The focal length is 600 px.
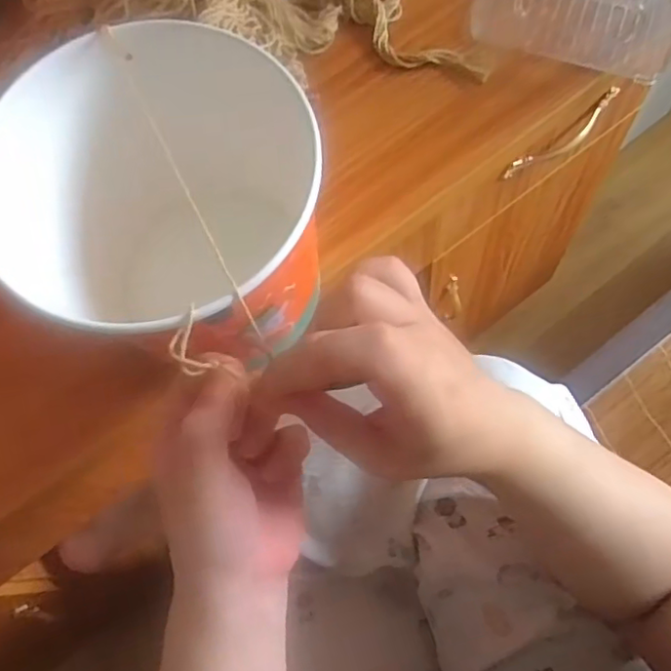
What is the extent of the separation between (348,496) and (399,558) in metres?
0.069

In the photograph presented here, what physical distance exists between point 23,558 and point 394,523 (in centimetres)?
32.1

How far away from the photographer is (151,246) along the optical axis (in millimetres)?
425

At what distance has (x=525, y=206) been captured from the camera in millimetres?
655

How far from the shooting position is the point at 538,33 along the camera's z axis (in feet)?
1.515

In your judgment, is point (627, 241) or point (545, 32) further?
point (627, 241)

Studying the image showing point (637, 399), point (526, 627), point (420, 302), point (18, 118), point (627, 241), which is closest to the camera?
point (420, 302)

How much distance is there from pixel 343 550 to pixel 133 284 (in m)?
0.264

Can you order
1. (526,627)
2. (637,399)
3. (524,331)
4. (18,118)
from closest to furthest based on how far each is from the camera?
(18,118) < (526,627) < (637,399) < (524,331)

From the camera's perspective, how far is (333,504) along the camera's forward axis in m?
0.484

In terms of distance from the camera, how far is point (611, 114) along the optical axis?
24.16 inches

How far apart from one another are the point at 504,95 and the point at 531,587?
360 millimetres

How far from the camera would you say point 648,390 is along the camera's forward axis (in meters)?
0.693

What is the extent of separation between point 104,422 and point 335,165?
0.780ft

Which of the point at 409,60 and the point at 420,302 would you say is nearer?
the point at 420,302

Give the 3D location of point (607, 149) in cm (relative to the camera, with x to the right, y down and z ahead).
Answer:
(30.9, -20.7, 67.9)

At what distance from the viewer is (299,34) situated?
0.473 meters

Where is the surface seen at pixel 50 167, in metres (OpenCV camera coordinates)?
(-0.148, -0.086, 0.341)

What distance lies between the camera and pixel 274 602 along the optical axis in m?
0.321

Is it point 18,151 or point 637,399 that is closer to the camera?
point 18,151

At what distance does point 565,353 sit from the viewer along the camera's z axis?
53.90 inches

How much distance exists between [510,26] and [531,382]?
0.268 m

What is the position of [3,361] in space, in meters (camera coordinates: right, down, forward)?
(-0.217, 0.020, 0.420)
